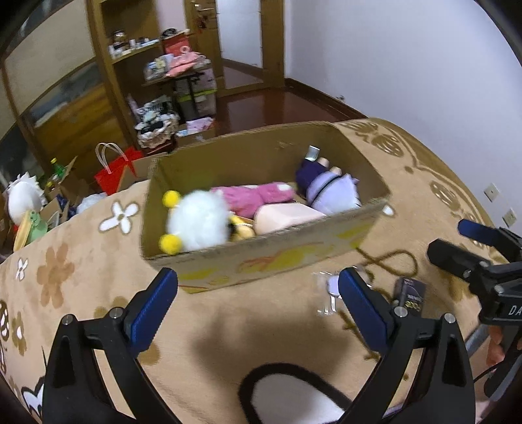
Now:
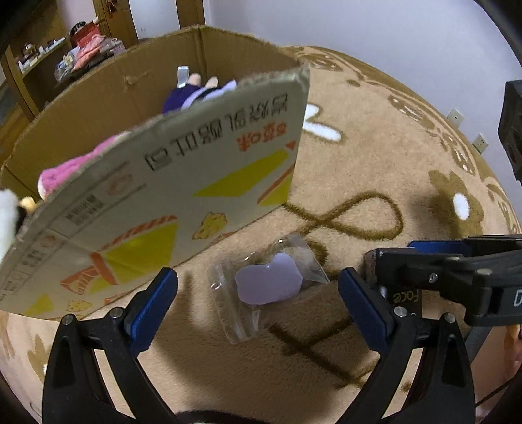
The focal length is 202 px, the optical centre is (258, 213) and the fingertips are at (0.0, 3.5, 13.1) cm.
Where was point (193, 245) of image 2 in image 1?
[311, 259]
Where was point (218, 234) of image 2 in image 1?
[324, 256]
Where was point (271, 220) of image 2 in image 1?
[349, 255]
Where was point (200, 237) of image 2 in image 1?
[318, 255]
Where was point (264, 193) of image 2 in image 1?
[354, 241]
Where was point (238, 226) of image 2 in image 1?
[333, 255]
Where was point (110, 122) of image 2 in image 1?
[258, 164]
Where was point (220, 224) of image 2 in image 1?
[329, 251]
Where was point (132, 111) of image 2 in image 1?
[275, 162]
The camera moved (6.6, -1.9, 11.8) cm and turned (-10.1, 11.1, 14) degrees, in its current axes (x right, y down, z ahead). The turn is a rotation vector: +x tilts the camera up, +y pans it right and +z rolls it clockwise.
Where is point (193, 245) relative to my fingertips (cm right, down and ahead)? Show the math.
In image 1: (311, 259)
Lens distortion: too large to triangulate
Depth ≈ 12.2 cm
Right of the camera ≈ -4.1 cm
Down from the camera ≈ 2.1 cm
Offset = (right, down, depth) - fingertips = (-4.1, 2.1, 12.2) - (0.0, 3.5, 13.1) = (-4.1, -1.4, -0.9) cm
Between the fingers? maybe
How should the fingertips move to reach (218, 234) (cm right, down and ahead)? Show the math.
In image 1: (324, 256)
Lens distortion: too large to triangulate
Depth ≈ 13.1 cm
Right of the camera = (x - centre x) * depth / focal length = (218 - 258) * 13.1 / 202 = -2.6 cm
Down from the camera = (y - centre y) * depth / focal length = (234 - 213) * 13.1 / 202 = 1.4 cm
Offset = (right, down, depth) - fingertips = (-2.6, 1.4, 13.1) - (0.0, 3.5, 13.1) = (-2.6, -2.1, 0.0) cm
Between the fingers? no
